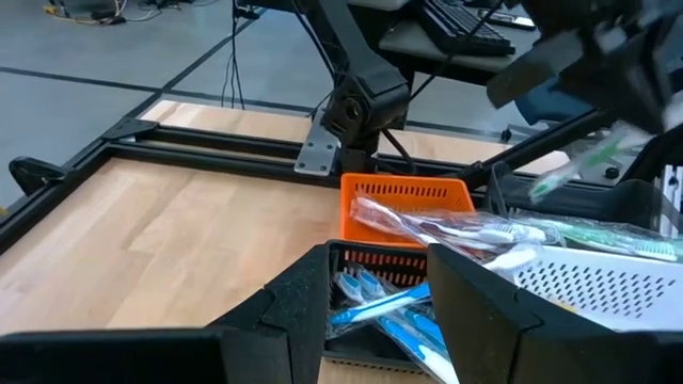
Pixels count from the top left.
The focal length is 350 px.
Going by the hand-eye camera, the hand must shift toward the black basket at pixel column 364, row 348 down.
To reach the orange basket at pixel column 409, row 193, the hand has to go right.
The along-axis distance from the fingertips to the black basket at pixel column 364, row 348 works out to 150 mm.
From the look of it, the orange basket at pixel column 409, row 193 is 431 mm from the camera.
